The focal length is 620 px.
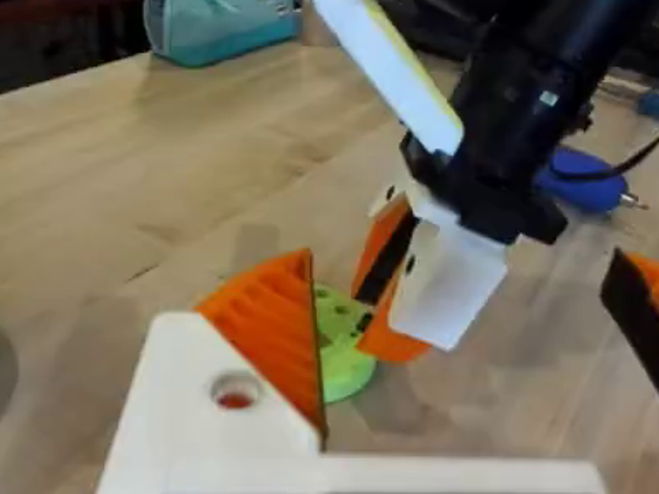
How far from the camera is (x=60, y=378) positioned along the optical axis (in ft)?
1.149

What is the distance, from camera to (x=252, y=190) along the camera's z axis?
53.4cm

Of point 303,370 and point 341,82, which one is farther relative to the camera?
point 341,82

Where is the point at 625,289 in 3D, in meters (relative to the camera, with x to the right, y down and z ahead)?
(0.077, 0.011, 0.163)

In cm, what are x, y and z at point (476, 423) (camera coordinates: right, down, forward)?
(8.4, 10.1, 35.9)

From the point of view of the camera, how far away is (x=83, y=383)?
1.144 ft

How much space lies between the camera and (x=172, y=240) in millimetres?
465

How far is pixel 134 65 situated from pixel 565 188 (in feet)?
1.624

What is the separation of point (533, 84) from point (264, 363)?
0.682 ft

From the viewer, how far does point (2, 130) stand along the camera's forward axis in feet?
1.867

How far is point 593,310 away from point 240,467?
420 millimetres

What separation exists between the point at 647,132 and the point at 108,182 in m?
0.608

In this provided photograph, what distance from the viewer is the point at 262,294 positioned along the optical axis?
0.140 meters

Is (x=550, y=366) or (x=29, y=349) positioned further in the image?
(x=550, y=366)

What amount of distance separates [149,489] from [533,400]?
331mm

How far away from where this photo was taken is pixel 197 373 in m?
0.109

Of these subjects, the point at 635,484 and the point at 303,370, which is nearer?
the point at 303,370

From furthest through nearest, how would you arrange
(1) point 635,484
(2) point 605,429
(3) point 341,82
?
(3) point 341,82
(2) point 605,429
(1) point 635,484

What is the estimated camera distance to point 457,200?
0.920 feet

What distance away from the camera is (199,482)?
84 mm

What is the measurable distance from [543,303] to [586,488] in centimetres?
39.2

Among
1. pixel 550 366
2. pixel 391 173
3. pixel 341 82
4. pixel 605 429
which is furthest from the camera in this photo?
pixel 341 82

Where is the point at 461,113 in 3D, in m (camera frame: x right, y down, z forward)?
(0.062, -0.062, 0.292)
